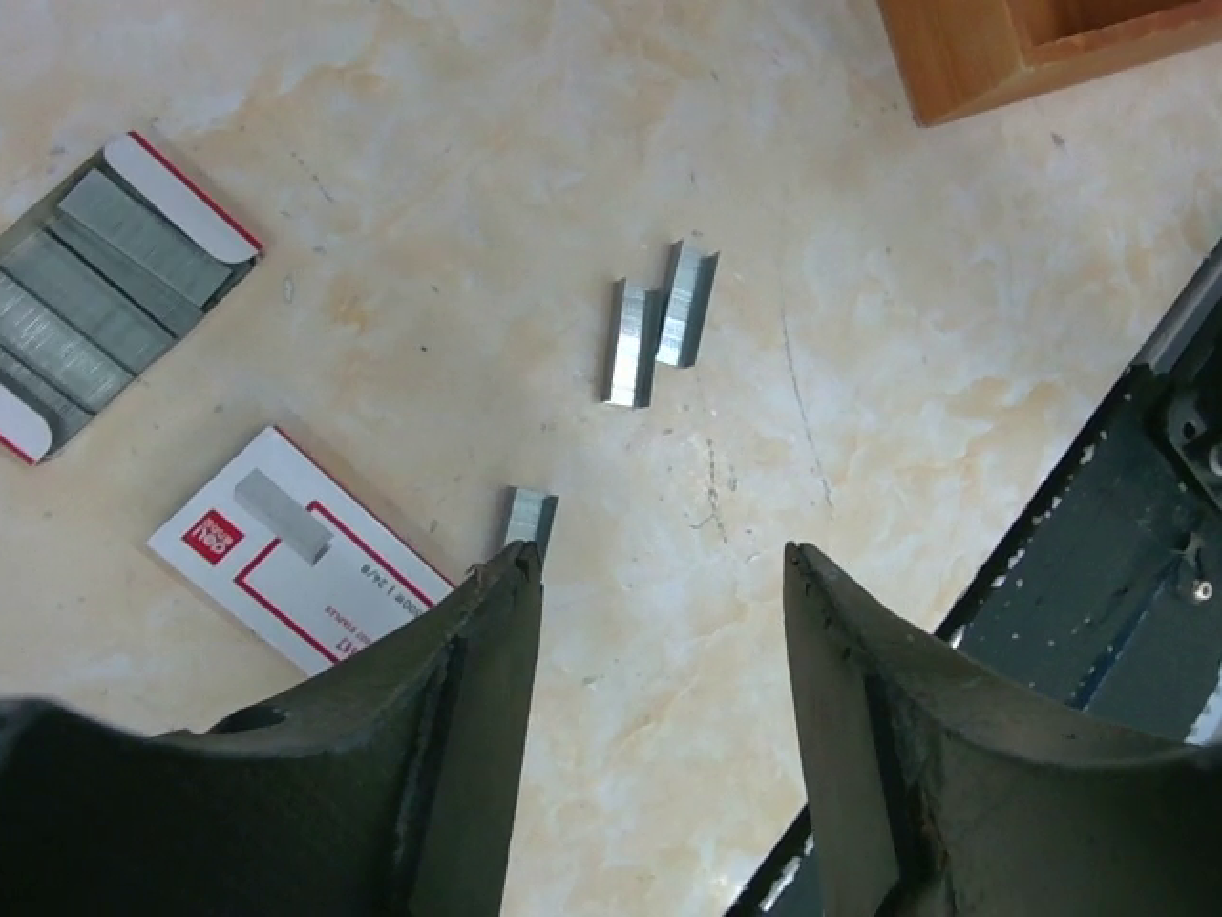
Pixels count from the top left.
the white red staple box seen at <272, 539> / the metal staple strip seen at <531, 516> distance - 6.7 cm
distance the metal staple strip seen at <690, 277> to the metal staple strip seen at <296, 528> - 13.1 cm
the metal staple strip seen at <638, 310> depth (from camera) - 24.4 cm
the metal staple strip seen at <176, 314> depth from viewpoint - 19.8 cm
